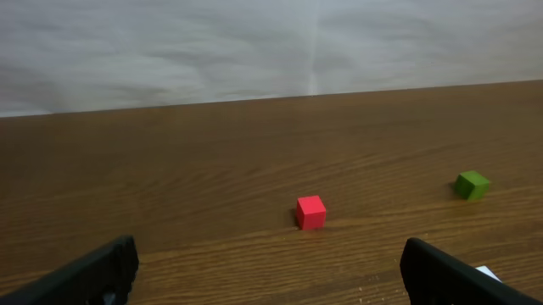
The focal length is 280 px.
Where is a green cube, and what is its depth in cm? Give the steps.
Location: (472, 185)
Endpoints: (463, 196), (479, 173)
Apparent size = √((479 − 463)² + (196 − 173)²) = 28 px
True size ≈ 3.8 cm
Depth = focal length × true size ÷ apparent size = 280 × 3.8 ÷ 28 = 38.0 cm
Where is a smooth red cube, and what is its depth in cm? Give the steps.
Location: (310, 210)
Endpoints: (311, 196), (311, 229)
Apparent size = 229 − 196 = 33 px
True size ≈ 3.6 cm
Depth = focal length × true size ÷ apparent size = 280 × 3.6 ÷ 33 = 30.5 cm
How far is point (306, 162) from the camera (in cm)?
42.3
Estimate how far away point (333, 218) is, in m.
0.33
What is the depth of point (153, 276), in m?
0.26
